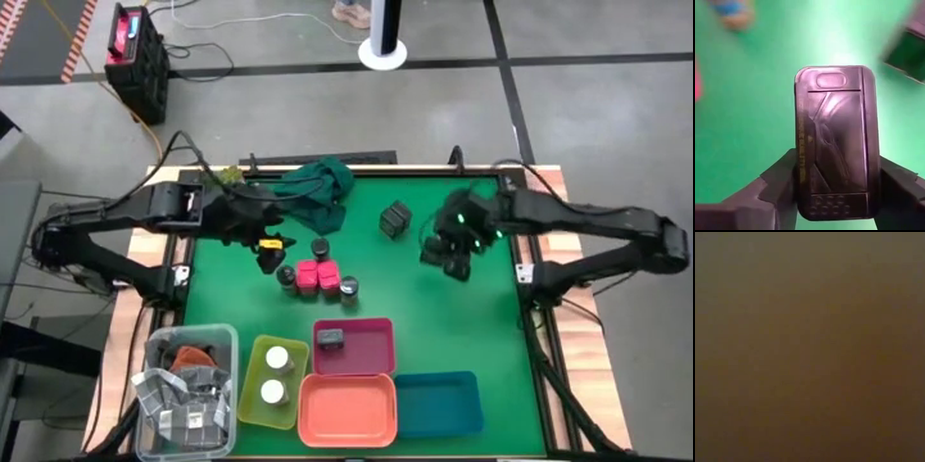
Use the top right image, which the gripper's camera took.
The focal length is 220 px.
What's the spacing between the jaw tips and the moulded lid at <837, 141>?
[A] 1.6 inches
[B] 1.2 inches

[B] 1.2 inches

